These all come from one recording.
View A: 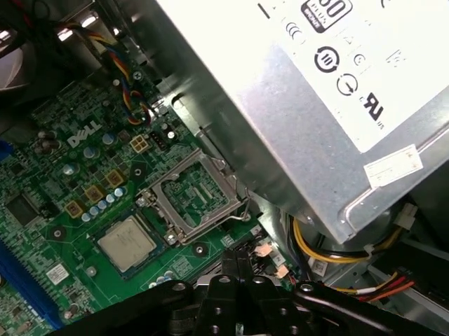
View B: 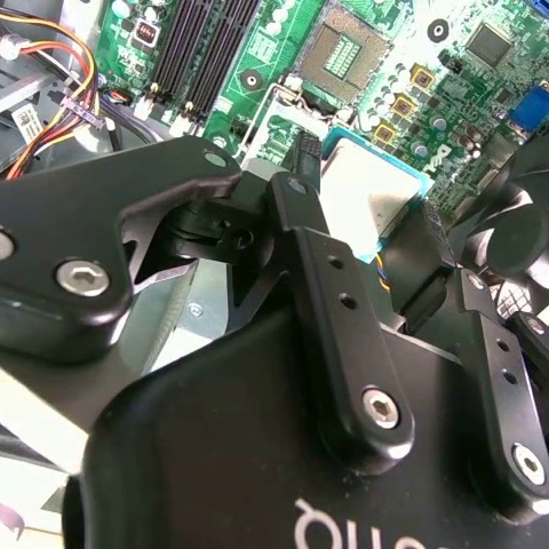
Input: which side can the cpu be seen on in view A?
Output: Left.
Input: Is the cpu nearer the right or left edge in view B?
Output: Right.
